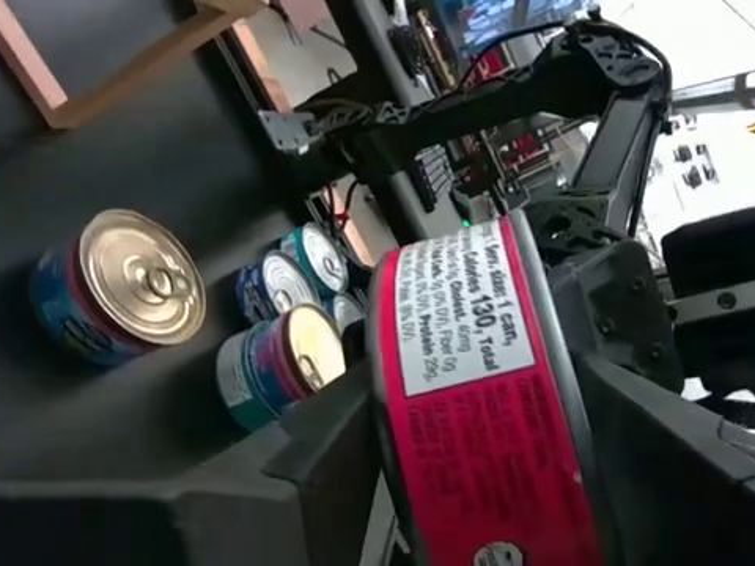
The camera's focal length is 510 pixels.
Q1. If we want the gripper farther from the silver-lidded can at pixel (115, 283), do we nudge it right or left?
A1. Right.

Q2. Relative to where the red-labelled can at pixel (483, 417) is, is the silver-lidded can at pixel (115, 283) closer to the lens or farther from it?
A2. Farther.

Q3. Measured directly from the gripper's fingertips, is the silver-lidded tin at pixel (277, 290) more than 17 cm away? True or false?
A3. True.

Q4. What horizontal direction, left or right, takes the silver-lidded can at pixel (115, 283) to the red-labelled can at pixel (483, 417) in this picture?
A4. Right.

Q5. Down or up in the picture: which way must the red-labelled can at pixel (483, 417) go to end up at the silver-lidded tin at pixel (277, 290)?
A5. Up.

